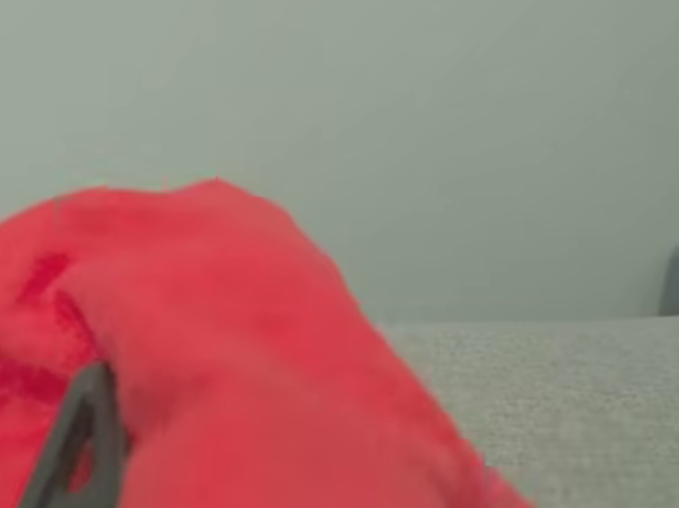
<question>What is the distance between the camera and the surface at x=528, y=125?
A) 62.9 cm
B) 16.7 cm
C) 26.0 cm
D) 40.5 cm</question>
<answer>A) 62.9 cm</answer>
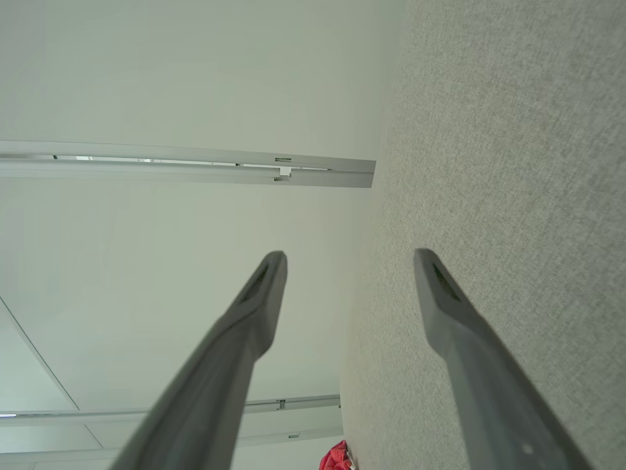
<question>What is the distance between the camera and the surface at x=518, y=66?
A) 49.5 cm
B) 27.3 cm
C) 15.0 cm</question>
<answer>C) 15.0 cm</answer>
